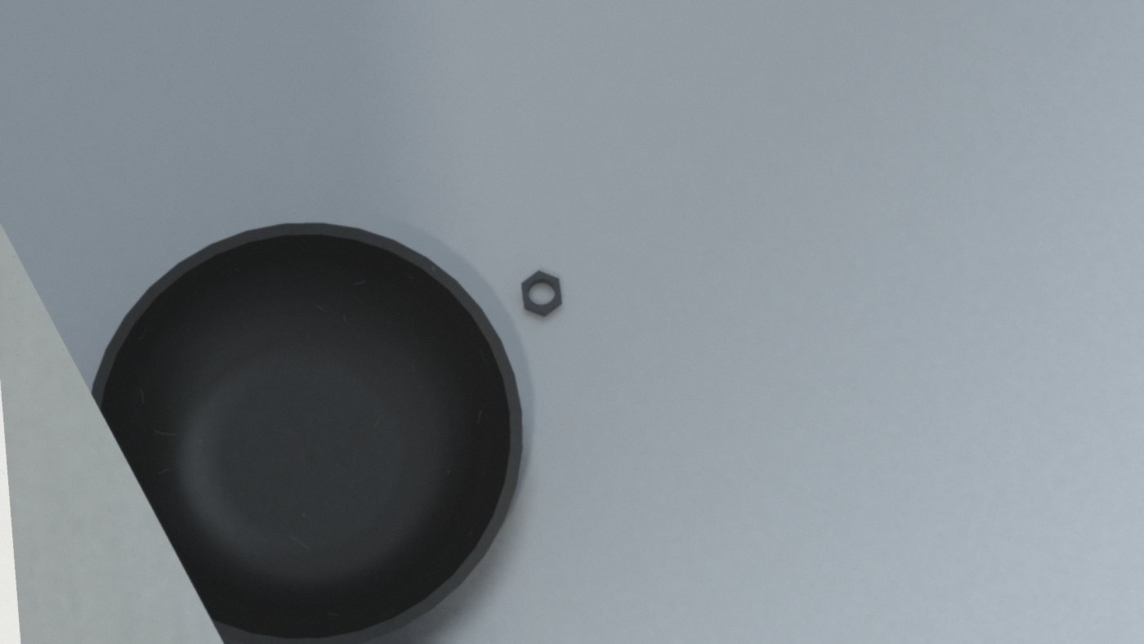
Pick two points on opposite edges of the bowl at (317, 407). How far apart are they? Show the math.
True span ≈ 10.5 cm
Edge pixels: (227, 238), (426, 612)
Span in pixels = √((426 − 227)² + (612 − 238)²) = 424 px
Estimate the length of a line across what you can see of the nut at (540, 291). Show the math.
True span ≈ 1.2 cm
Edge pixels: (538, 270), (544, 317)
Span in pixels = √((544 − 538)² + (317 − 270)²) = 47 px
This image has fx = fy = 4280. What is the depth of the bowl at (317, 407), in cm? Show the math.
Depth = focal length × true span ÷ span in pixels = 4280 × 10.5 ÷ 424 = 106.0 cm
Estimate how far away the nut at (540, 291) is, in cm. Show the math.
Depth = focal length × true span ÷ span in pixels = 4280 × 1.2 ÷ 47 = 109.3 cm
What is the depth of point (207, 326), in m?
1.06
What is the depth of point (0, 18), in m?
1.10
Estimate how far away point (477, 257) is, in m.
1.08
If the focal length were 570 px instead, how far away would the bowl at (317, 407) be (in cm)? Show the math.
Depth = focal length × true span ÷ span in pixels = 570 × 10.5 ÷ 424 = 14.1 cm
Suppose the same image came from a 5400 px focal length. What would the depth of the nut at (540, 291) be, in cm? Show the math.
Depth = focal length × true span ÷ span in pixels = 5400 × 1.2 ÷ 47 = 137.9 cm
